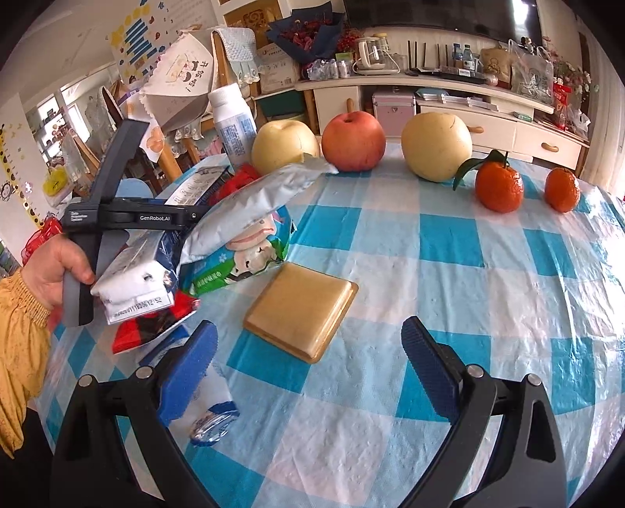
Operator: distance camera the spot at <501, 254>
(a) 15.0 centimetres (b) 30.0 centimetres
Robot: a
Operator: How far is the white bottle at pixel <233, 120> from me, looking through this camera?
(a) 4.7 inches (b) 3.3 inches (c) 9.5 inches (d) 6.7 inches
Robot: c
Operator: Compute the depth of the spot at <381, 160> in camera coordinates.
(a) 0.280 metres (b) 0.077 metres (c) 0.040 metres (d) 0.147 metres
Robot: a
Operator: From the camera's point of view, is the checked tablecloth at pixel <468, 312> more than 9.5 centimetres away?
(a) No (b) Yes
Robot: b
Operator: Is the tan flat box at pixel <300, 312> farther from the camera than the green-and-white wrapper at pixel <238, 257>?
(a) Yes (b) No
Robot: b
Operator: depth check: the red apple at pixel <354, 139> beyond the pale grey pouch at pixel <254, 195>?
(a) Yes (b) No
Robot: a
